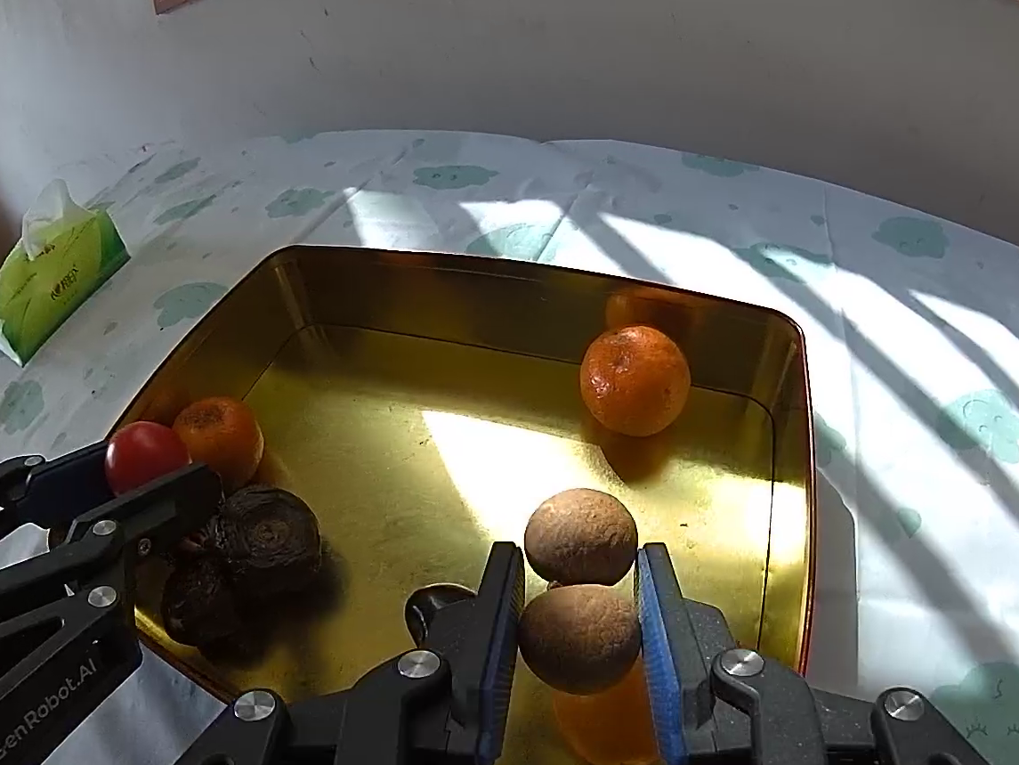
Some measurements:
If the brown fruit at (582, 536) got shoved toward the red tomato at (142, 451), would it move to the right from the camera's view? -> no
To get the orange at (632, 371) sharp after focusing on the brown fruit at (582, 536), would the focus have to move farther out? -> yes
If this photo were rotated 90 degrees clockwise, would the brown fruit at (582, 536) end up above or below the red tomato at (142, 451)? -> below
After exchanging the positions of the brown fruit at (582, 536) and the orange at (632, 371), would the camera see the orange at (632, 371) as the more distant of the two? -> no
